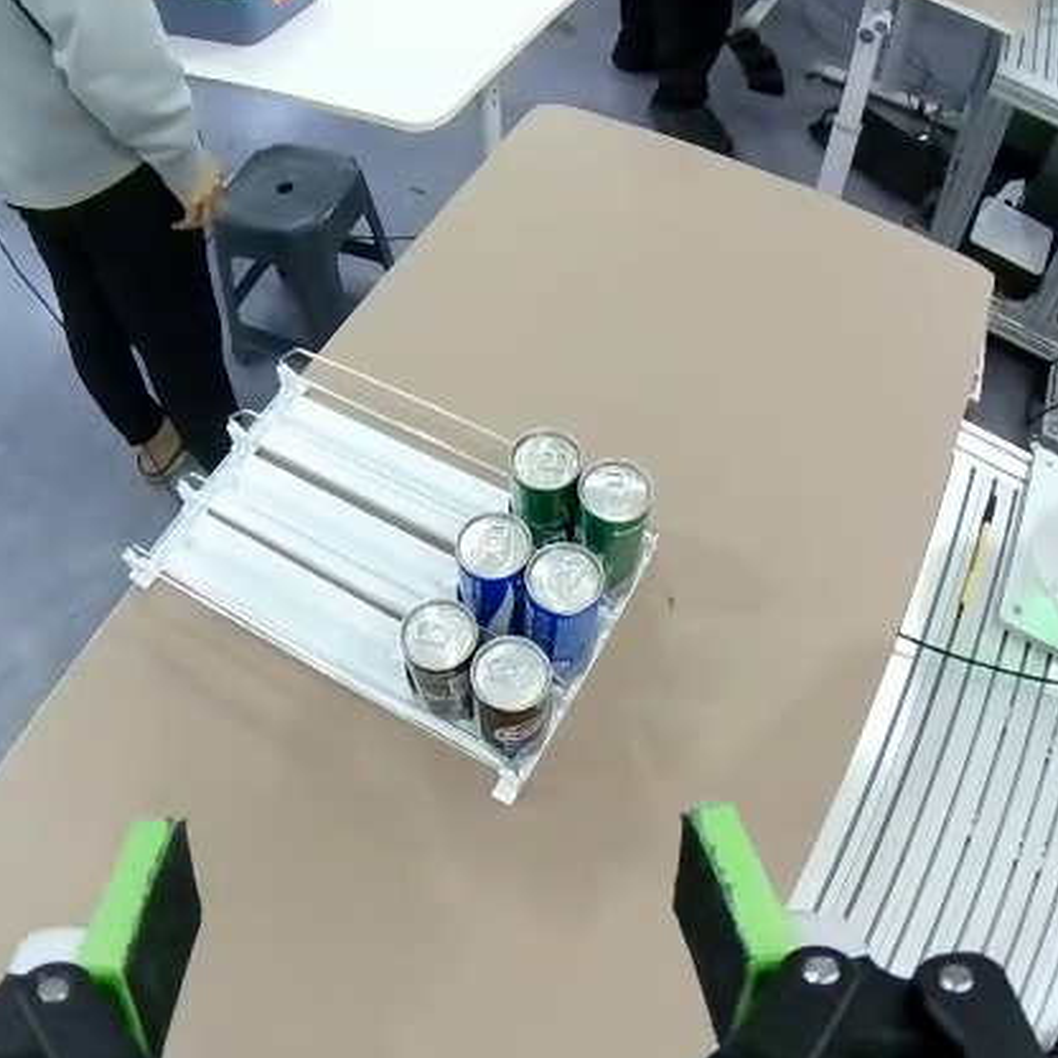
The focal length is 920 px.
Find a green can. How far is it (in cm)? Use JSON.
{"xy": [619, 492], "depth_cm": 61.9}
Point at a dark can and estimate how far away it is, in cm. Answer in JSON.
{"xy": [512, 665], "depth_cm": 58.2}
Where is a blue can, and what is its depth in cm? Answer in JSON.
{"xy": [494, 542], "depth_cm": 60.6}
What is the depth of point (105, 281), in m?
1.253
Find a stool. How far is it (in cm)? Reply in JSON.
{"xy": [296, 204], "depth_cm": 168.4}
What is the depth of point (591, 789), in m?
0.663
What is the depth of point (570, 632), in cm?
60.8
